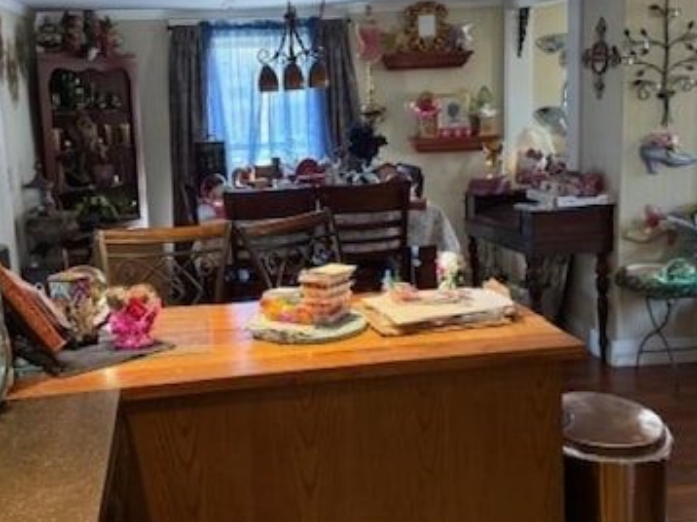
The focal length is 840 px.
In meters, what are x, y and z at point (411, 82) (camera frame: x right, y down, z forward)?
(0.46, -1.32, 6.24)

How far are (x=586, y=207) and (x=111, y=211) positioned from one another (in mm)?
2801

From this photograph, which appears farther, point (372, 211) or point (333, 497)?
point (372, 211)

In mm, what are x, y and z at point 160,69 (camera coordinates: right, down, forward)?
(-1375, -1403, 6051)

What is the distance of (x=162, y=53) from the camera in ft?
19.8

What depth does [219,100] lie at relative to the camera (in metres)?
6.13

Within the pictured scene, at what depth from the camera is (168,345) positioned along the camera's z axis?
2.01 m

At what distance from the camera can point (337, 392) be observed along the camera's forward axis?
6.10ft

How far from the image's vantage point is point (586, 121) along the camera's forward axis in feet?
15.6

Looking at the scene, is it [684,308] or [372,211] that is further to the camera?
[684,308]

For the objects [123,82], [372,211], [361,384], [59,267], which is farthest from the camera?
[123,82]

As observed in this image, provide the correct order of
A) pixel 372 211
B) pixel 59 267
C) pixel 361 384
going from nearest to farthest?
pixel 361 384 < pixel 372 211 < pixel 59 267

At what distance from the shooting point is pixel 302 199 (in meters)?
3.91

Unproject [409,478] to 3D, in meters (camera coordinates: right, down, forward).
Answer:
(0.14, 0.49, 1.93)

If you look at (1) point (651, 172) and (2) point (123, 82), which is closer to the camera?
(1) point (651, 172)

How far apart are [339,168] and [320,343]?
129 inches

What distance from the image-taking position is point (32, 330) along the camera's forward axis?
1836 millimetres

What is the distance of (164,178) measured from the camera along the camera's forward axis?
20.3 ft

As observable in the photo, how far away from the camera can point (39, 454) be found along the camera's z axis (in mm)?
1459

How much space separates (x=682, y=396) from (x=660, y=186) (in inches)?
43.0

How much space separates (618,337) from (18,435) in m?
3.72

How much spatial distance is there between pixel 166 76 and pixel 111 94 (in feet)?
2.51

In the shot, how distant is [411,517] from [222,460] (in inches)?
18.0
